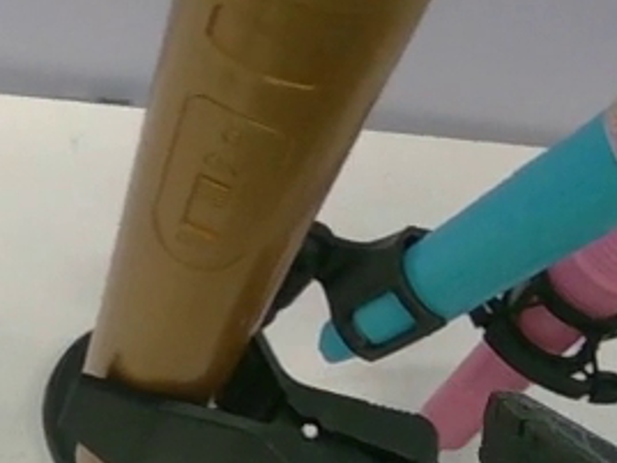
the depth at point (5, 351) in centimeters? Digits only.
51.8
Depth estimate for point (254, 125), please. Measure in centimeters. Digits only.
14.4
Depth of point (134, 436) from the viewer in centimeters? Digits only.
21.3
I'd like to know the distance between point (316, 93) and point (134, 436). Measure in centimeters. Digits only.
10.5
From the camera, how far is point (72, 448) in centimeters? Digits only.
49.5
is point (316, 93) closer than 20 centimeters to the camera
yes
So how far away from us is point (592, 79) in this picture in centimeters? Digits only.
79.2
point (330, 167) further than 10 centimeters from cam
yes
